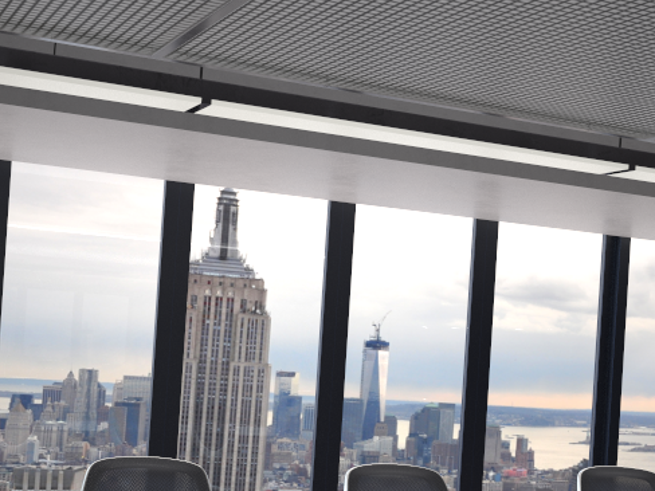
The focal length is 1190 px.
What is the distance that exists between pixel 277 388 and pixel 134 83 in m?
3.77

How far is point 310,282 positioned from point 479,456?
5.93 ft

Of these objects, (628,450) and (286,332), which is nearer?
(286,332)

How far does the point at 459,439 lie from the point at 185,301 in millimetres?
2260

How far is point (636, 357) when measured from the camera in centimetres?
901

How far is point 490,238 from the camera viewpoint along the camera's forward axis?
8.55 meters

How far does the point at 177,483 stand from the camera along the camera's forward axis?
12.7 ft

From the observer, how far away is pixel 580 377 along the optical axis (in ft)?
29.1

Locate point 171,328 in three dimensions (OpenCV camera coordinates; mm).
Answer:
(-989, 523, 7507)

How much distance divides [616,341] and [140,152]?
14.0ft

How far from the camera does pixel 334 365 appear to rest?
7982mm

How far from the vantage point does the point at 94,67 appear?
4328 mm

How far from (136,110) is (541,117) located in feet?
7.84

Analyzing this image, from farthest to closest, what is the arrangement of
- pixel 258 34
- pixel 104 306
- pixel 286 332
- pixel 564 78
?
pixel 286 332 > pixel 104 306 > pixel 564 78 > pixel 258 34

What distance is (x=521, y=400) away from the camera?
8617 mm

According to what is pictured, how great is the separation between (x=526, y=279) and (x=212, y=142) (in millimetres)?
3538

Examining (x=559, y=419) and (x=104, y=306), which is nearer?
(x=104, y=306)

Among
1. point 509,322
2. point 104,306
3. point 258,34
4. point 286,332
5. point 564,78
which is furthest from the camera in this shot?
point 509,322

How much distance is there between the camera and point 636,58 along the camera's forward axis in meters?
2.93

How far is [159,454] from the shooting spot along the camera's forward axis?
742 centimetres

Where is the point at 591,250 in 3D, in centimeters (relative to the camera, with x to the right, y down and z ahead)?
(198, 4, 895)

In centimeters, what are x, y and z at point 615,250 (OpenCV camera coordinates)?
(217, 4, 902)

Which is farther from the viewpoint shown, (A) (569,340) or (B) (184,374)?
(A) (569,340)
